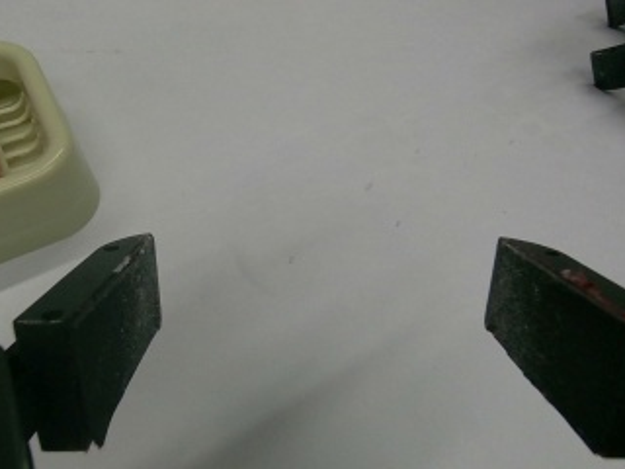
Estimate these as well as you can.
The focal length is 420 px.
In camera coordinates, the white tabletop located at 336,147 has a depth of 206 mm.
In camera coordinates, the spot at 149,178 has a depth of 178 mm.
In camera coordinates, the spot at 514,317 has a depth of 89 mm.
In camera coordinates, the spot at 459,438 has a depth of 143 mm.
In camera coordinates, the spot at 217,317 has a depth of 151 mm.
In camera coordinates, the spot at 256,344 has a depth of 148 mm.
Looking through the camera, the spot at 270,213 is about 179 mm away.
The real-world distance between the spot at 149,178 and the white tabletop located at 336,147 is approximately 88 mm.
